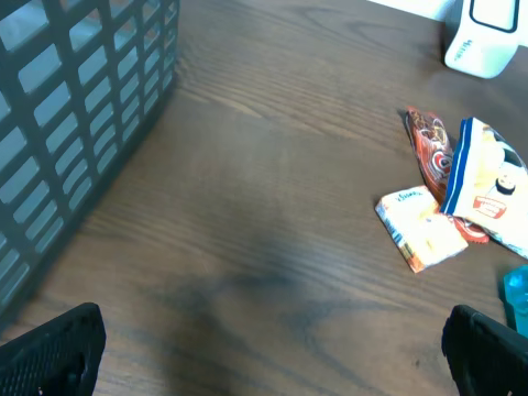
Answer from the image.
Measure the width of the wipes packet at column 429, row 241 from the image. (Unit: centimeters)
4.9 centimeters
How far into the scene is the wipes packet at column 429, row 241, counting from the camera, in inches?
12.7 inches
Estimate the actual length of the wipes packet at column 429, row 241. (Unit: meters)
0.073 meters
